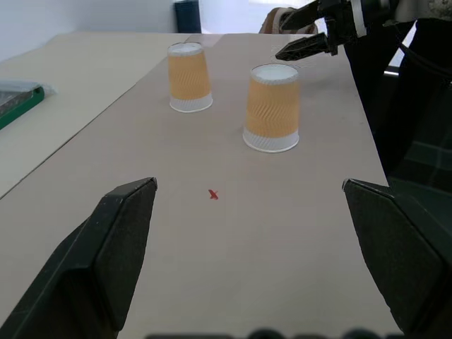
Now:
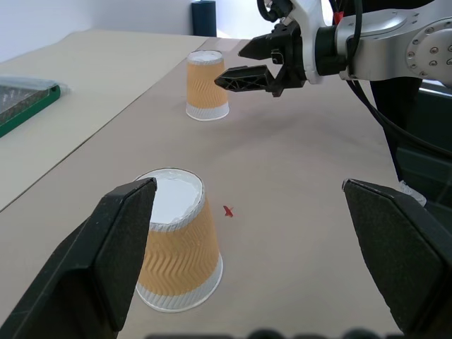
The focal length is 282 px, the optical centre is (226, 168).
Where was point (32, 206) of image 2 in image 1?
[19, 203]
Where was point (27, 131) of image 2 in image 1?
[12, 132]
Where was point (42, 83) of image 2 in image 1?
[25, 85]
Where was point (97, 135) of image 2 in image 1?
[83, 132]
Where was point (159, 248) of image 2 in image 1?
hidden
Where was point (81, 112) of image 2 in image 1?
[66, 111]
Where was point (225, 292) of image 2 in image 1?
[212, 270]
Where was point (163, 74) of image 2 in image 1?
[147, 71]
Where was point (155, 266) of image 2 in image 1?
hidden
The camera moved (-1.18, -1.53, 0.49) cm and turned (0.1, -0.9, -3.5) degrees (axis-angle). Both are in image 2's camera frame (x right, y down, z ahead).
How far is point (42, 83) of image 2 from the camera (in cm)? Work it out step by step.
In image 1: (25, 85)
Lens distortion: small
Without the rotation = (25, 85) rotated by (-0.1, 0.9, 3.5) degrees = (37, 75)
Shift in y = 75 − 83 = -8 px, too small to triangulate
Depth ≈ 46.2 cm
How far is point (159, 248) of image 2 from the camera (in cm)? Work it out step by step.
In image 1: hidden, so can't triangulate
Depth ≈ 16.4 cm
